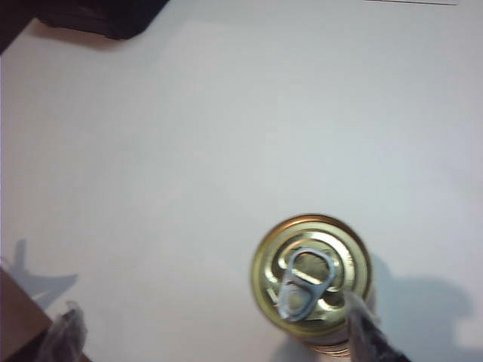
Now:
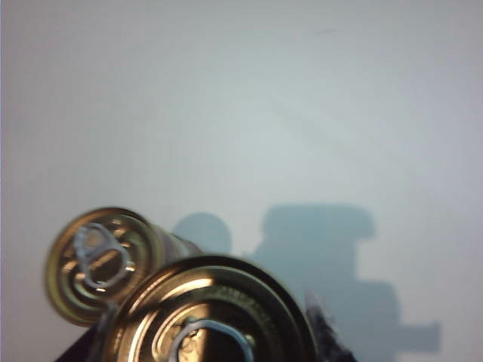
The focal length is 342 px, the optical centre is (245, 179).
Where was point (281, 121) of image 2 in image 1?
[443, 174]
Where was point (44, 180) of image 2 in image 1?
[211, 205]
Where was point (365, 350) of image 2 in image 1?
out of view
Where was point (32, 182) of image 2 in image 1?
[202, 206]
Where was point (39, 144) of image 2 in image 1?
[210, 175]
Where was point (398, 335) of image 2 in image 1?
out of view
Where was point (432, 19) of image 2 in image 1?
out of view
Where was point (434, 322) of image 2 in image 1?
out of view
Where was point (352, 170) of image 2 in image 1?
out of view
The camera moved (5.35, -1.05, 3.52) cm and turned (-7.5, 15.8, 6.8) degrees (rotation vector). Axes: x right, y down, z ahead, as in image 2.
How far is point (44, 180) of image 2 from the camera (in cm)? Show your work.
Same point in image 1: (211, 205)
Lens distortion: small
With the camera's turn undone = (211, 205) rotated by (7.5, -15.8, -6.8) degrees = (112, 170)
Disparity in x = 112 - 44 = 68 px
Pixels from centre = 112 - 245 = -133 px
Depth = (focal length * move right - pixels from centre * move ahead) / disparity = (342 * 5.35 - (-133) * 3.52) / 68 = (1829.7 - (-468.16)) / 68 = 2297.86 / 68 = 33.8 cm
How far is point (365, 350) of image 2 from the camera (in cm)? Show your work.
Same point in image 1: out of view, so can't triangulate
Depth by eye ≈ 26.0 cm
